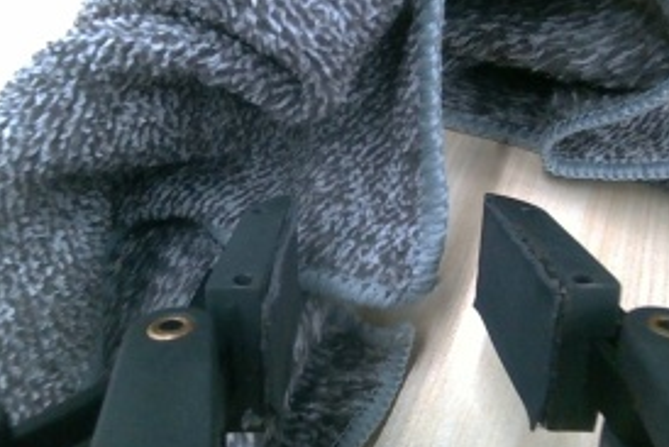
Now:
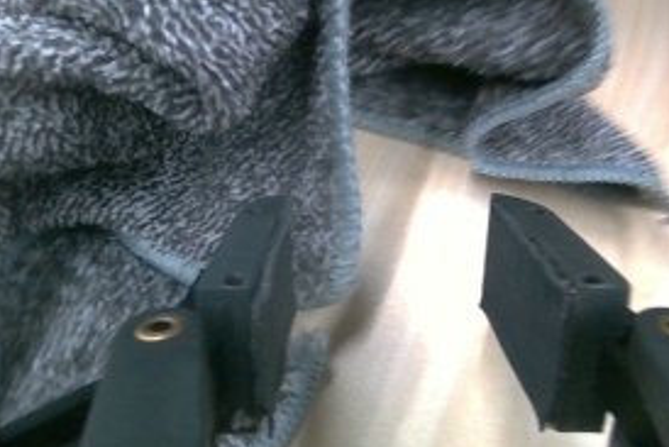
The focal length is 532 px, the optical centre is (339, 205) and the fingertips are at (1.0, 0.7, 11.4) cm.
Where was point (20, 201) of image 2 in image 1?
[118, 194]
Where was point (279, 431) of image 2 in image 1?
[367, 418]
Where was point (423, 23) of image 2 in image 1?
[502, 28]
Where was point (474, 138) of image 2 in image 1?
[551, 142]
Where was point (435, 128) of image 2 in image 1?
[509, 123]
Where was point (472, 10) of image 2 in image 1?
[552, 16]
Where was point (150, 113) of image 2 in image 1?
[244, 106]
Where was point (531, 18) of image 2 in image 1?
[615, 28]
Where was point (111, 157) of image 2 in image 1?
[203, 152]
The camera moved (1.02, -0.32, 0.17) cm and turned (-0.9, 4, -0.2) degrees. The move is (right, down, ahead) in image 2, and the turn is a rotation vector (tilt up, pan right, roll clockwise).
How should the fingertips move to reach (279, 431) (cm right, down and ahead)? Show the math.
In image 1: (367, 418)
Lens distortion: small
With the camera's turn undone = (367, 418) rotated by (0.9, -4, 0.2) degrees = (329, 408)
Shift in x = 329 − 279 = 50 px
Pixels from centre = 329 − 339 = -10 px
Depth = (focal length × move right − pixels from centre × move ahead) / shift = (532 × 1.02 − (-10) × 0.17) / 50 = (542.64 − (-1.7)) / 50 = 544.34 / 50 = 10.9 cm
Right of the camera = (x − centre x) × depth / focal length = (279 − 339) × 10.9 / 532 = -1.2 cm
Down from the camera = (y − centre y) × depth / focal length = (431 − 205) × 10.9 / 532 = 4.6 cm
Offset = (right, down, depth) − fingertips = (-1.2, 4.6, 10.9) − (1.0, 0.7, 11.4) = (-2.2, 3.9, -0.5) cm
If I closed now, would that point be between the fingertips? no
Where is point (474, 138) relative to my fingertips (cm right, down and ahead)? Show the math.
In image 1: (551, 142)
Lens distortion: small
With the camera's turn undone = (551, 142) rotated by (0.9, -4, 0.2) degrees = (510, 136)
Shift in x = 510 − 474 = 36 px
Pixels from centre = 510 − 339 = 171 px
Depth = (focal length × move right − pixels from centre × move ahead) / shift = (532 × 1.02 − 171 × 0.17) / 36 = (542.64 − 29.07) / 36 = 513.57 / 36 = 14.3 cm
Right of the camera = (x − centre x) × depth / focal length = (474 − 339) × 14.3 / 532 = 3.6 cm
Down from the camera = (y − centre y) × depth / focal length = (138 − 205) × 14.3 / 532 = -1.8 cm
Offset = (right, down, depth) − fingertips = (3.6, -1.8, 14.3) − (1.0, 0.7, 11.4) = (2.6, -2.5, 2.9) cm
If I closed now, would that point be between the fingertips? no
